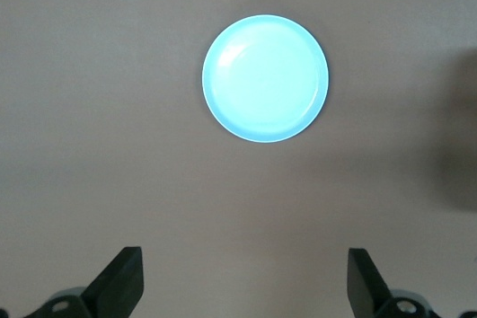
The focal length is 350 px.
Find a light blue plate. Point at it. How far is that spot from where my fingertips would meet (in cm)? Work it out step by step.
Where the fingertips would meet: at (245, 267), depth ≈ 16.4 cm
Light blue plate: at (265, 71), depth ≈ 51.9 cm
Forward = object depth − fingertip depth = 51.9 − 16.4 = 35.5 cm
Right of the fingertips ≈ 0.8 cm
Down from the fingertips ≈ -15.8 cm
Distance = √(forward² + right² + down²) = √(35.5² + 0.8² + (-15.8)²) = 38.9 cm
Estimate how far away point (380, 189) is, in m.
0.553
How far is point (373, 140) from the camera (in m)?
0.539
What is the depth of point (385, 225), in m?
0.564
